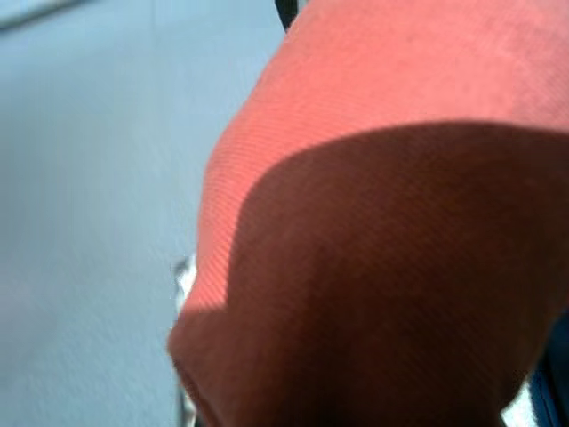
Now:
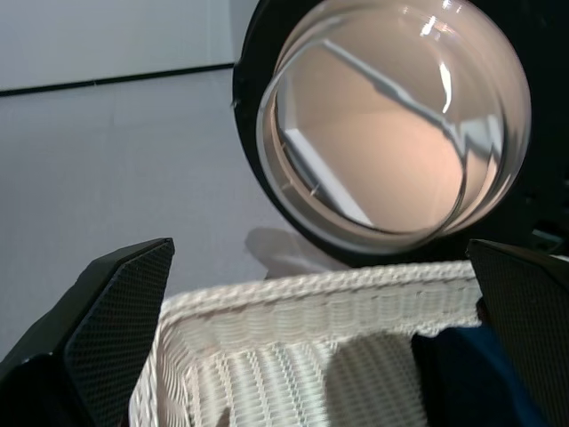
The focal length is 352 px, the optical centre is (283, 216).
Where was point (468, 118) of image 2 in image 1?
out of view
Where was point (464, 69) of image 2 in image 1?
out of view
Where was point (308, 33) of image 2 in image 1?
out of view
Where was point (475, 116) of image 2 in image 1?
out of view
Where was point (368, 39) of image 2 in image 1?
out of view
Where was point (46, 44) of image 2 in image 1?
out of view
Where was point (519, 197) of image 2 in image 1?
out of view
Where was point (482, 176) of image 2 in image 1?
out of view
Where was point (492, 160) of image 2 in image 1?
out of view
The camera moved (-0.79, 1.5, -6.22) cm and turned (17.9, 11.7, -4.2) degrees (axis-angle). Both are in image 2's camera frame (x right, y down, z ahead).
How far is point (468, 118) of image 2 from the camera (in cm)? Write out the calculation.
Match in image 1: out of view, so can't triangulate
Estimated depth ≈ 31.1 cm
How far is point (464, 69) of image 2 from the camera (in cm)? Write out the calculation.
Match in image 1: out of view, so can't triangulate
Estimated depth ≈ 29.8 cm
